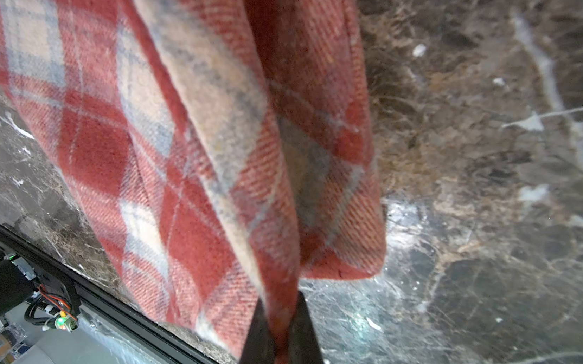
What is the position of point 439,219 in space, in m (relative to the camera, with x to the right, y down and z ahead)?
(0.068, 0.016, 0.112)

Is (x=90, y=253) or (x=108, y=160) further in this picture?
(x=90, y=253)

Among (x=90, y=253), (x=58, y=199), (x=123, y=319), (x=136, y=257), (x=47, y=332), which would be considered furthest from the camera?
(x=47, y=332)

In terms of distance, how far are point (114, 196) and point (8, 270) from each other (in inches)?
13.09

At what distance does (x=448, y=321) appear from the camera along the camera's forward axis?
132mm

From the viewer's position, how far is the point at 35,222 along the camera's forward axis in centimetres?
29.3

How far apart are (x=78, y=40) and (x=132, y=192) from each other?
0.084 m

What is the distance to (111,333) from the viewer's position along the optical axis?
322 millimetres

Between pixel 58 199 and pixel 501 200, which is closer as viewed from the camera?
pixel 501 200

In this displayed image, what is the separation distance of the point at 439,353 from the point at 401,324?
0.025 meters

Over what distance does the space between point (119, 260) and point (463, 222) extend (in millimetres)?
223

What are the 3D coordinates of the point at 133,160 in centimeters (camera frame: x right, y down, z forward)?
(-9.5, -1.2, 13.8)

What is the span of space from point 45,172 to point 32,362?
61.0 centimetres

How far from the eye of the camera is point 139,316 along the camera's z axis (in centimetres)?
27.7

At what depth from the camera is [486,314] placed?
0.402 ft

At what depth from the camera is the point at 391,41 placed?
92mm

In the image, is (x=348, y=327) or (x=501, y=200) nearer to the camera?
(x=501, y=200)

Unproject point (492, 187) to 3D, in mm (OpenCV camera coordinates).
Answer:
(82, 2, 100)

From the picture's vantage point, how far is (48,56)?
13.4cm

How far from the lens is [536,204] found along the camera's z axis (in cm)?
9.7

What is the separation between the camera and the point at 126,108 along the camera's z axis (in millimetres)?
125

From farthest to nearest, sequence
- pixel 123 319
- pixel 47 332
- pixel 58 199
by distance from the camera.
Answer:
pixel 47 332 → pixel 123 319 → pixel 58 199

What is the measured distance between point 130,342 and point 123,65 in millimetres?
341
